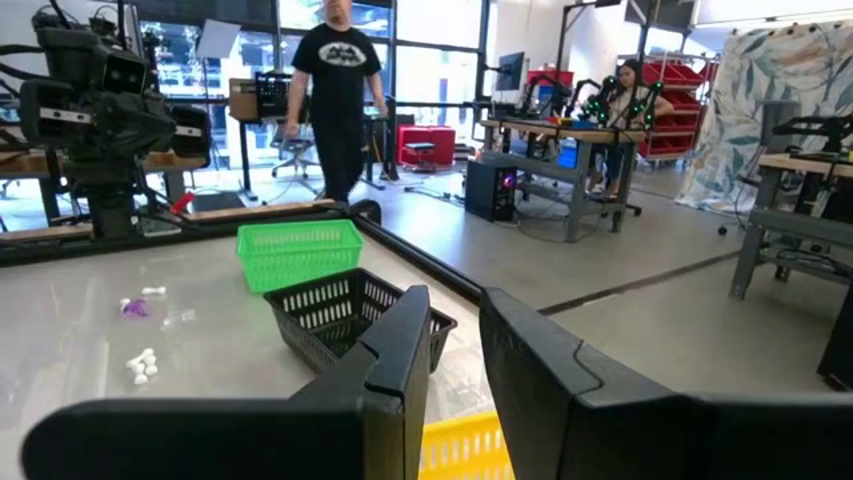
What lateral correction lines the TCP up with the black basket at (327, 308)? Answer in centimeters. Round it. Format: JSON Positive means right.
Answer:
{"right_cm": -11}
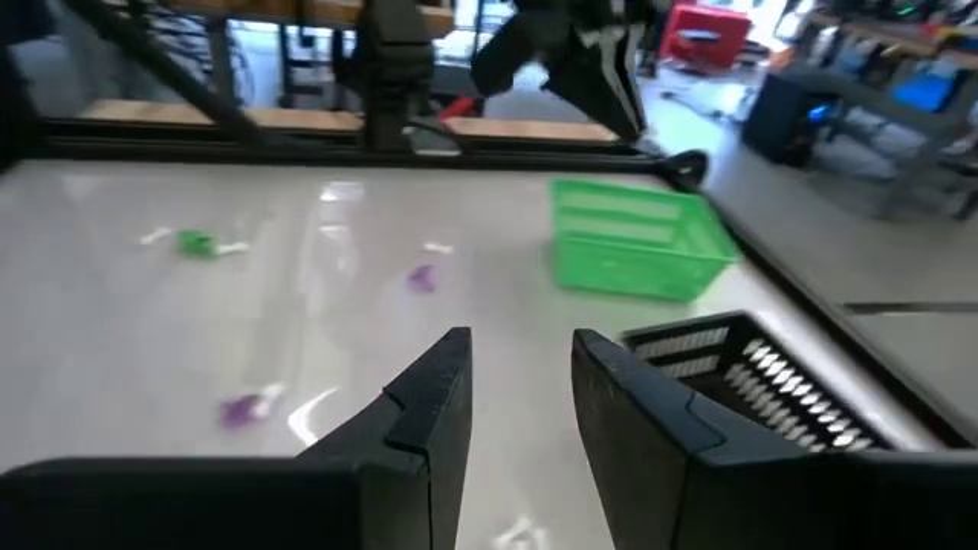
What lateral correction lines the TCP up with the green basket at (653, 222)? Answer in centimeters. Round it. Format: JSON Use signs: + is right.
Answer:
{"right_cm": 16}
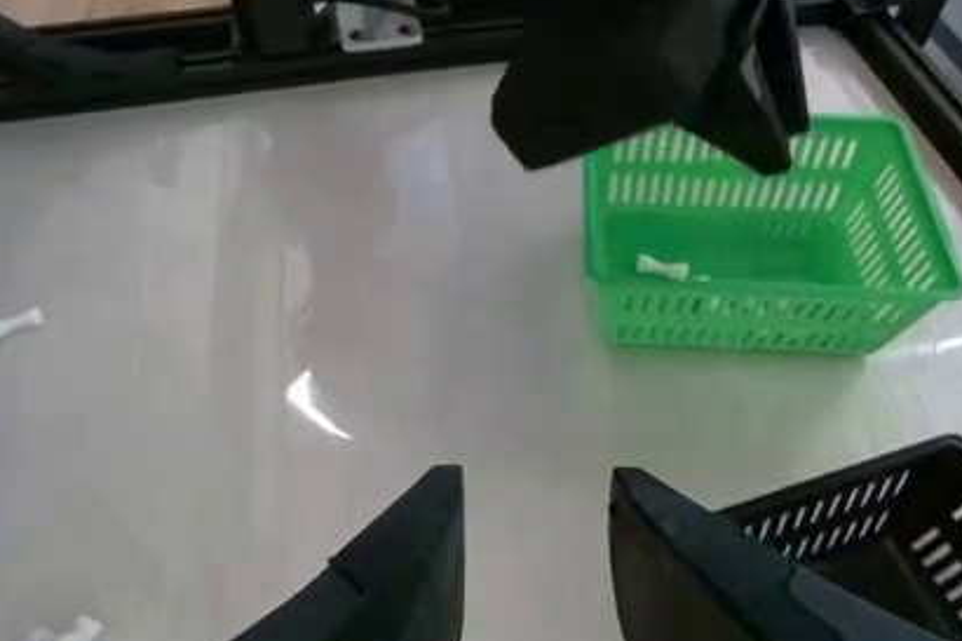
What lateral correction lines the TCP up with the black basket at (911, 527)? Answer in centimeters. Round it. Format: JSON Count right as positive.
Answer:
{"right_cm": 15}
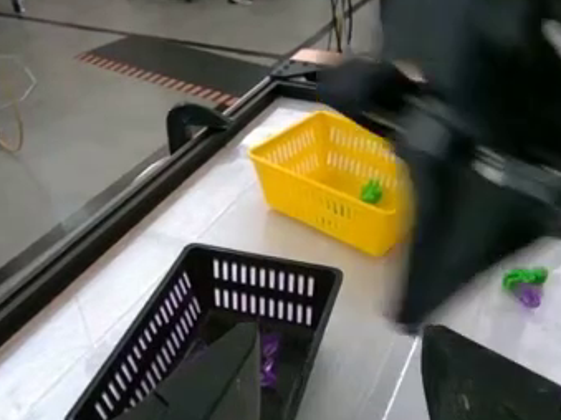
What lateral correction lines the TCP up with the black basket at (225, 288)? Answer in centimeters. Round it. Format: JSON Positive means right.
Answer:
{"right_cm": -6}
